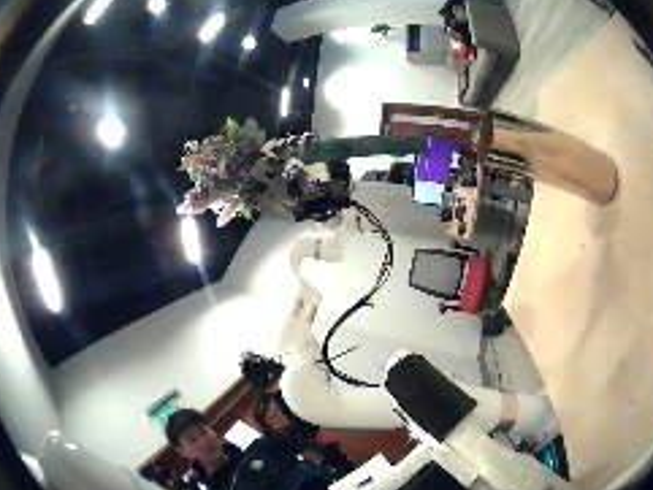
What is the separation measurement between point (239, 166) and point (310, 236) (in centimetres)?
29.3

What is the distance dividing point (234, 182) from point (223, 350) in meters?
1.917

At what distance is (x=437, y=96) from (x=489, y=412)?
4.610m

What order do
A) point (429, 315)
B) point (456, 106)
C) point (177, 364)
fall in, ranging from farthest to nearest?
1. point (456, 106)
2. point (429, 315)
3. point (177, 364)

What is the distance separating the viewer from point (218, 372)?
148.1 cm

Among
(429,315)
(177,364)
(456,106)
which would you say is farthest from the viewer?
(456,106)

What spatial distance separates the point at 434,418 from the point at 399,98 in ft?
15.101

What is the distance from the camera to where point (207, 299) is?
2375 millimetres

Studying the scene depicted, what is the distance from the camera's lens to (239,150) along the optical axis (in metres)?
0.377

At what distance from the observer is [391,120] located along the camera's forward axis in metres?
3.588

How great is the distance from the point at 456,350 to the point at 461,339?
0.151 meters

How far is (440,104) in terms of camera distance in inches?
121.51

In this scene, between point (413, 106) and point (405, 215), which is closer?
point (405, 215)

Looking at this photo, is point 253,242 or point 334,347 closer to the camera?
point 334,347

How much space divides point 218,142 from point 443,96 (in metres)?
4.428

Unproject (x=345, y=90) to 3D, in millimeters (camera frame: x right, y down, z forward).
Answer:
(339, -3229, 3682)

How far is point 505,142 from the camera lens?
0.713 ft

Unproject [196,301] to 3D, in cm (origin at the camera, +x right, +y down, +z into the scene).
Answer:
(-166.9, 69.4, 231.0)

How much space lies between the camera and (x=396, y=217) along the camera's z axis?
2504mm

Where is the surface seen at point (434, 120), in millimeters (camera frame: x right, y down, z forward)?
(2022, -2442, 3276)

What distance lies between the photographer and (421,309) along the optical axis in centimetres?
216.5

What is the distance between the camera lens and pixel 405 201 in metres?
2.401
